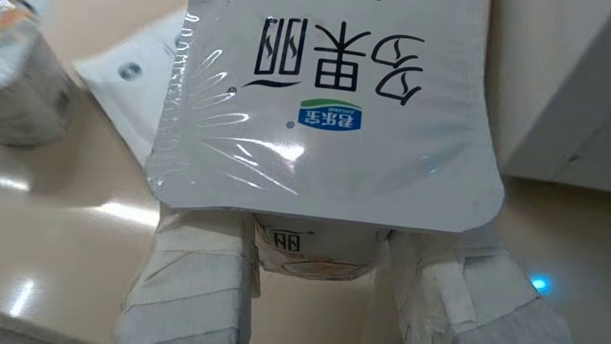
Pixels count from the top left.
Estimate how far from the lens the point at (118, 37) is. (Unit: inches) ~11.0 inches
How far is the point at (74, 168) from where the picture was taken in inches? ~9.3 inches
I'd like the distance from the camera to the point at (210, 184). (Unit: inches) ~3.5 inches
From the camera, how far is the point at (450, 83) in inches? ~3.8 inches
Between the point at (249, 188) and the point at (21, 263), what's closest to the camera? the point at (249, 188)
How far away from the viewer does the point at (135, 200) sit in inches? ~9.0 inches
